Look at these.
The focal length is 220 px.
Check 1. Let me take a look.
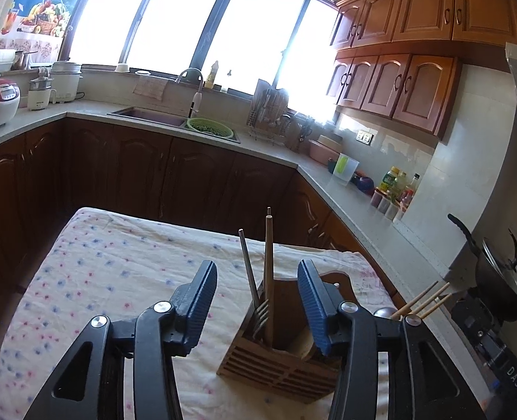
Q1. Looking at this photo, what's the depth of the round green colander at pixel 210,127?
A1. 1.311 m.

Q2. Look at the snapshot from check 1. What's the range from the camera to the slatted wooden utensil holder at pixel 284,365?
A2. 0.190 m.

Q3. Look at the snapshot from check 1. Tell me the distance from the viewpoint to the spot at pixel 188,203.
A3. 1.275 m.

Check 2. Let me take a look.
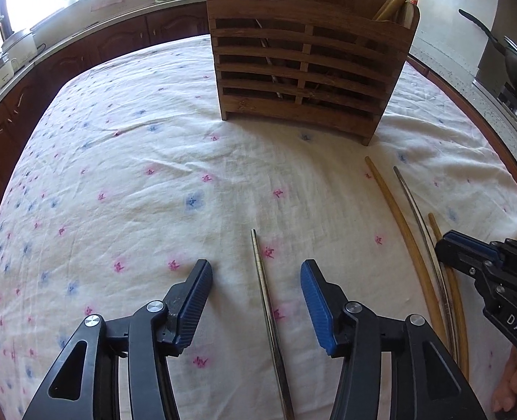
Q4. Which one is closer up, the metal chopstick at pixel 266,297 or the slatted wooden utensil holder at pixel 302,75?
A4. The metal chopstick.

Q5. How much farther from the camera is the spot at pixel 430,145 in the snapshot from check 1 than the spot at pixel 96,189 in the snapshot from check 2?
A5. 0.761 m.

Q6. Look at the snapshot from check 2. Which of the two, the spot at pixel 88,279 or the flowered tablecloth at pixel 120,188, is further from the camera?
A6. The flowered tablecloth at pixel 120,188.

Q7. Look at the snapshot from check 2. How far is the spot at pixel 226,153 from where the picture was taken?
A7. 0.170 m.

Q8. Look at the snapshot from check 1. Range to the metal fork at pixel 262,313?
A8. 0.179 m.

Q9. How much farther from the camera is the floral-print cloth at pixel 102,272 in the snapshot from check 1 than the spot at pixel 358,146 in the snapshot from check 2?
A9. 0.115 m.

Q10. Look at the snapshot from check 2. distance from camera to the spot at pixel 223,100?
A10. 0.178 m.

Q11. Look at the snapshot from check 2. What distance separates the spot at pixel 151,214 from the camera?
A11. 0.140 m.

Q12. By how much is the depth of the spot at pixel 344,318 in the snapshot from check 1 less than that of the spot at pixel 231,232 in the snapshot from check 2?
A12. 0.063 m.

